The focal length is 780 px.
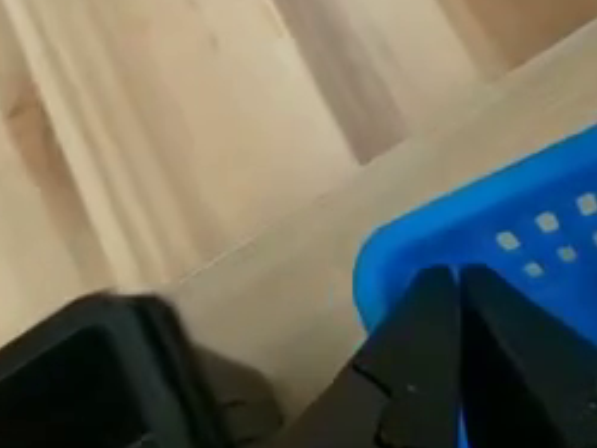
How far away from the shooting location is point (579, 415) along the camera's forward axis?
6.4 cm

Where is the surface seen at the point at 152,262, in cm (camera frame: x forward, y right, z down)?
(25.5, -4.5, 1.2)

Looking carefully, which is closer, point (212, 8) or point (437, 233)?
point (437, 233)

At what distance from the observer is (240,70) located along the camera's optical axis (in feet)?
0.82

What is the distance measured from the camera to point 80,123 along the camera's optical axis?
0.27 metres

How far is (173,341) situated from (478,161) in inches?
3.21

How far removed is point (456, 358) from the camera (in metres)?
0.08

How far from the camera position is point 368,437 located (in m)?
0.06

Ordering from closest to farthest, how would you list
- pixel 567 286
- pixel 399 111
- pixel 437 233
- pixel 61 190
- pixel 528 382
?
pixel 528 382, pixel 437 233, pixel 567 286, pixel 399 111, pixel 61 190

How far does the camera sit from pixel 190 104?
256 millimetres

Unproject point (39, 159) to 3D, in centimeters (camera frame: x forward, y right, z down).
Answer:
(27.6, -8.8, -2.3)

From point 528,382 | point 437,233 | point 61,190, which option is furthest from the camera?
point 61,190

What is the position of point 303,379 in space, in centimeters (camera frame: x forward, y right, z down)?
(18.4, 0.2, 3.6)

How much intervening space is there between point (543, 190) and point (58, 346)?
0.258 feet

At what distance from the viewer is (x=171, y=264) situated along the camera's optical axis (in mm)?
252

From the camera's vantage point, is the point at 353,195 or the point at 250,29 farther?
the point at 250,29

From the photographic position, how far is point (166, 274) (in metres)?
0.25

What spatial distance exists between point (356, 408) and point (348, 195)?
0.12 metres

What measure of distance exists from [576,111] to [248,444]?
98 mm

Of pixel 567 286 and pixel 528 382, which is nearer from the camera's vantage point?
pixel 528 382

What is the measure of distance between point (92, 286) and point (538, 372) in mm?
209

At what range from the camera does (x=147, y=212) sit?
25.7 centimetres
